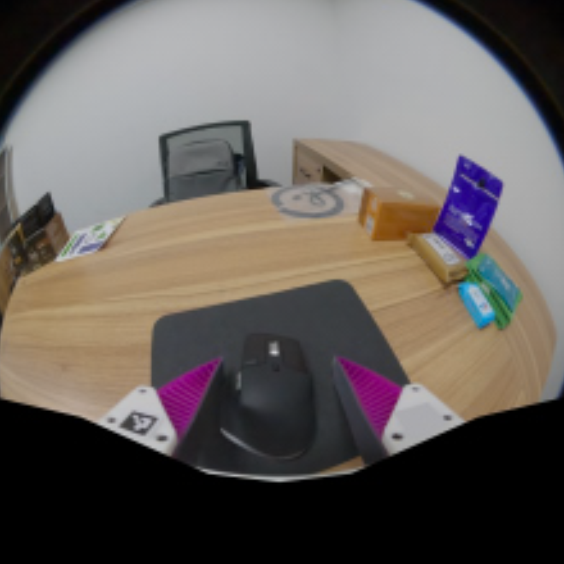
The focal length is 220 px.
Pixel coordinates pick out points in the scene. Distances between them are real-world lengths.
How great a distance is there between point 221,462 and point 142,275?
0.922 ft

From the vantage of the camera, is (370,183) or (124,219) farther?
(370,183)

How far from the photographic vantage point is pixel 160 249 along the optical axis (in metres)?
0.342

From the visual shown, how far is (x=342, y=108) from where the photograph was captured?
4.035ft

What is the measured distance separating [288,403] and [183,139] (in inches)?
41.26

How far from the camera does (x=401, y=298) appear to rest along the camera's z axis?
275 mm

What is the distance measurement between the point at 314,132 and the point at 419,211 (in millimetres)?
1388

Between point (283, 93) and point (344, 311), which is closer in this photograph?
point (344, 311)

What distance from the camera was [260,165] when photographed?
1.457m

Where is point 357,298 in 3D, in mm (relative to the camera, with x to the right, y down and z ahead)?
(95, 21, 270)

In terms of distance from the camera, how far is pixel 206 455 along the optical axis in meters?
0.140

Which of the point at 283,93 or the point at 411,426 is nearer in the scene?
the point at 411,426

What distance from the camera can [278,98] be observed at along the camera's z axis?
44.45 inches

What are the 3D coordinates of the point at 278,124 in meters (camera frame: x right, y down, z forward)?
(-0.024, -1.085, 1.267)

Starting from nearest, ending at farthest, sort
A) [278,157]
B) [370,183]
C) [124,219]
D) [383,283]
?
[383,283] → [124,219] → [370,183] → [278,157]

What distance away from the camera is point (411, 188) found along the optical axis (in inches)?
24.02

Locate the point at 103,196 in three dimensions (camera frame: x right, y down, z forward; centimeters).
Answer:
(-140.4, -67.1, 123.3)

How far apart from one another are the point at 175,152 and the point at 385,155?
1.062m

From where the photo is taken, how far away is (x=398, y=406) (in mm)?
86

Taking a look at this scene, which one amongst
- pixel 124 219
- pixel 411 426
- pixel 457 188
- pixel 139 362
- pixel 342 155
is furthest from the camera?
pixel 342 155

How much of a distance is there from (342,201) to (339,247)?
0.595 ft

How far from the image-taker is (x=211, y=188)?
784mm

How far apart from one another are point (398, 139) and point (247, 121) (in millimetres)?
788
